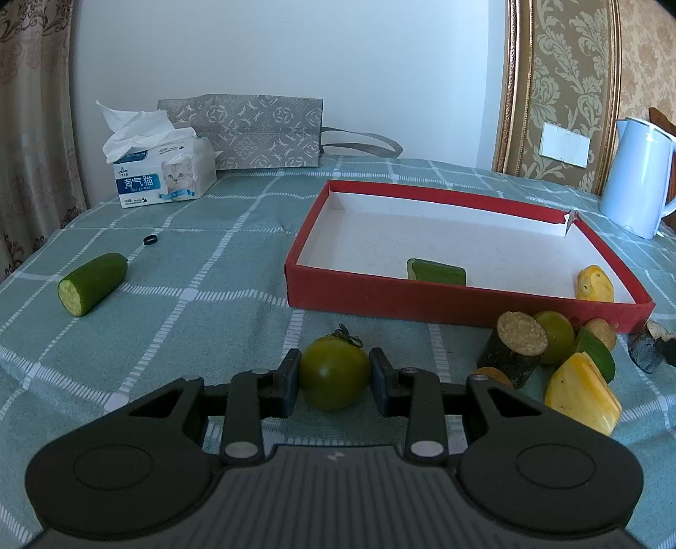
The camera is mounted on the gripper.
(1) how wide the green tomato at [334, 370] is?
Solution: About 1.2 inches across.
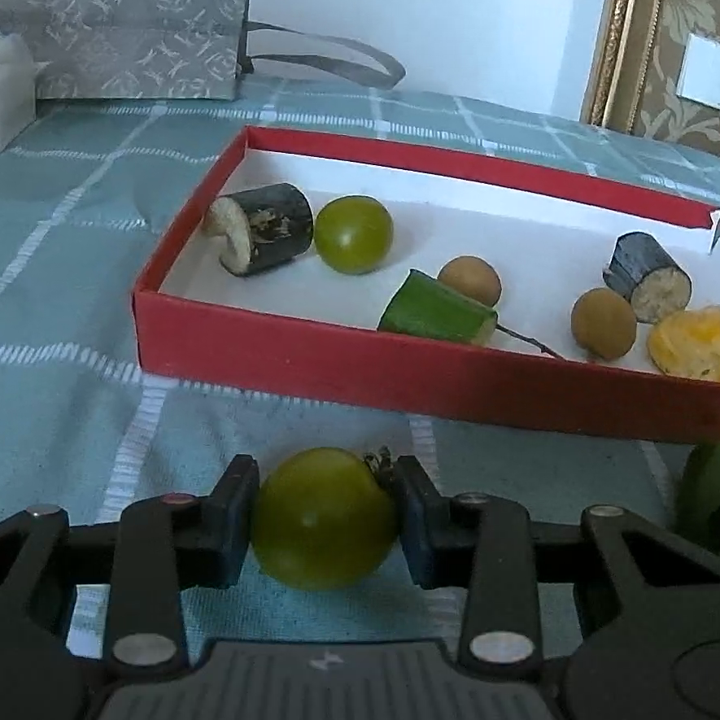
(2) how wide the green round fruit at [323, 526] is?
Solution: About 1.3 inches across.
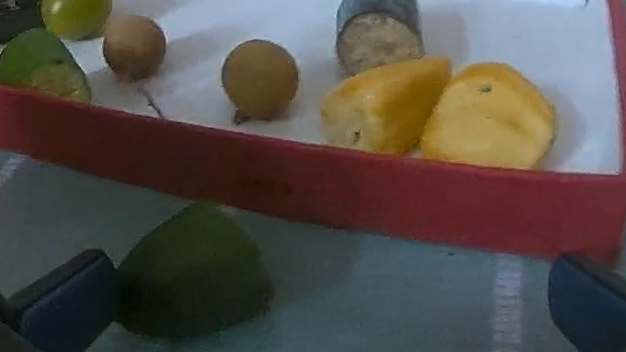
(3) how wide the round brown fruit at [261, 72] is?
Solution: About 1.1 inches across.
